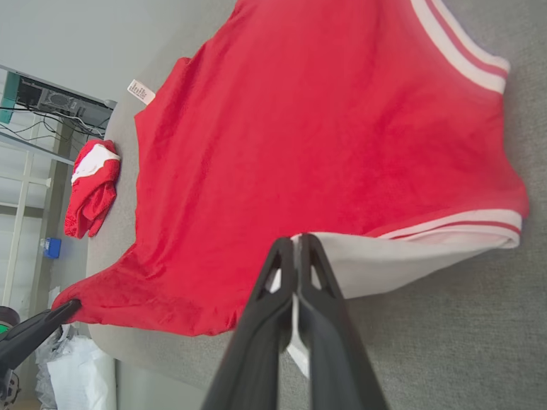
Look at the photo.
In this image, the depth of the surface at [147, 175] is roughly 43.0 centimeters.
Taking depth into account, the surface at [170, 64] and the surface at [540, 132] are 46.6 centimeters apart.
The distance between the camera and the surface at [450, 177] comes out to 16.0 centimeters.
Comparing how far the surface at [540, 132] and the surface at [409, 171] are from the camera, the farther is the surface at [409, 171].
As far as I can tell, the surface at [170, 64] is 48.9 centimeters from the camera.
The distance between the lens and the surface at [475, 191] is 15.2 centimeters.
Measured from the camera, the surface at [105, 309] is 37.2 centimeters away.
